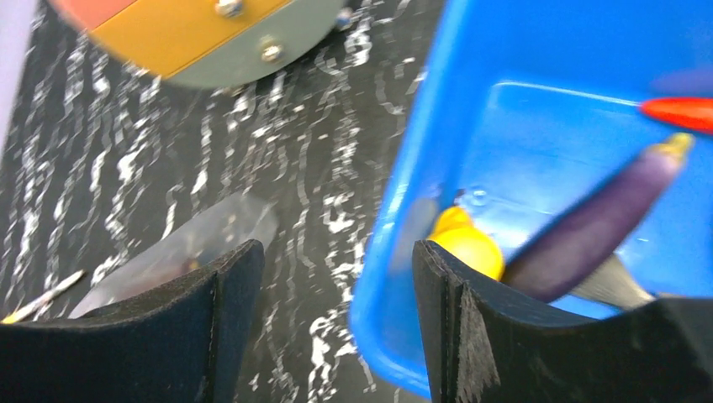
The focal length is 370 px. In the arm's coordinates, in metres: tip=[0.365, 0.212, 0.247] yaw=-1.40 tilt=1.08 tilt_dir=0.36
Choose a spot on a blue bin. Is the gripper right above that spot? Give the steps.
Blue bin: pixel (528, 126)
Spot straight below the gripper: (391, 256)
Error right in the image ≈ 0.111 m
Error up in the image ≈ 0.126 m
Image right, in the arm's axes = (cos(yaw), sin(yaw)) = (cos(-1.40), sin(-1.40)) = (0.170, -0.985)
Image up, in the arm's axes = (-sin(yaw), cos(yaw)) = (0.985, 0.170)
Move = error right × image right + error up × image up = 0.111 × (0.170, -0.985) + 0.126 × (0.985, 0.170) = (0.143, -0.088) m
Target = tip + move = (0.365, 0.212) + (0.143, -0.088) = (0.508, 0.124) m
Length of the move = √(0.143² + (-0.088)²) = 0.168 m
Lined up (within 0.02 m)? 0.168 ≥ 0.02, so no
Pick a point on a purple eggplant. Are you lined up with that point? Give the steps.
Purple eggplant: pixel (565, 253)
Spot straight below the gripper: (391, 256)
Error right in the image ≈ 0.123 m
Error up in the image ≈ 0.002 m
Image right, in the arm's axes = (cos(yaw), sin(yaw)) = (cos(-1.40), sin(-1.40)) = (0.170, -0.985)
Image up, in the arm's axes = (-sin(yaw), cos(yaw)) = (0.985, 0.170)
Move = error right × image right + error up × image up = 0.123 × (0.170, -0.985) + 0.002 × (0.985, 0.170) = (0.023, -0.121) m
Target = tip + move = (0.365, 0.212) + (0.023, -0.121) = (0.388, 0.091) m
Length of the move = √(0.023² + (-0.121)²) = 0.123 m
Lined up (within 0.02 m)? 0.123 ≥ 0.02, so no
